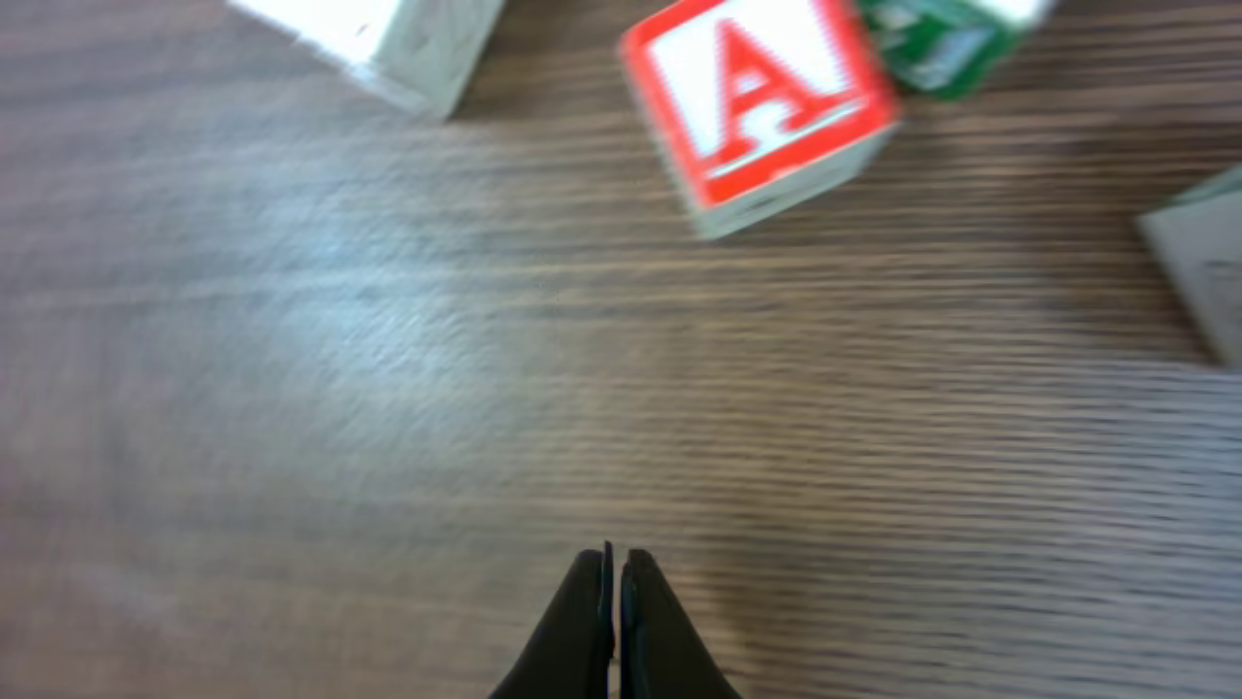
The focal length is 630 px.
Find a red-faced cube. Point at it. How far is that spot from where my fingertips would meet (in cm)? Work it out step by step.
Where the fingertips would meet: pixel (613, 579), depth ~ 9.5 cm
Red-faced cube: pixel (757, 78), depth ~ 8.9 cm
Ahead = object depth - fingertip depth = 8.9 - 9.5 = -0.6 cm
Right of the fingertips ~ 2.0 cm
Down from the fingertips ~ -7.3 cm
Distance = sqrt(ahead**2 + right**2 + down**2) = sqrt((-0.6)**2 + 2.0**2 + (-7.3)**2) = 7.6 cm
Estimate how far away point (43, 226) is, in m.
0.147
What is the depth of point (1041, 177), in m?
0.110
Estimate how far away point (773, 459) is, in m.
0.120
